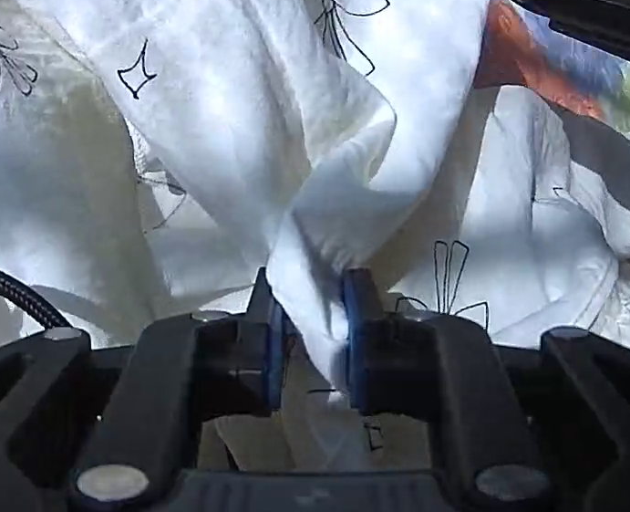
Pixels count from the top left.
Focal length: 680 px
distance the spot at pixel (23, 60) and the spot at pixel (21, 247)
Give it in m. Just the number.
0.049

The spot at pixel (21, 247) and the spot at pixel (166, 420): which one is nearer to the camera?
spot at pixel (166, 420)

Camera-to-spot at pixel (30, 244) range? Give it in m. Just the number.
0.155

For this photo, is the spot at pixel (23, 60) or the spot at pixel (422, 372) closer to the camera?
spot at pixel (422, 372)

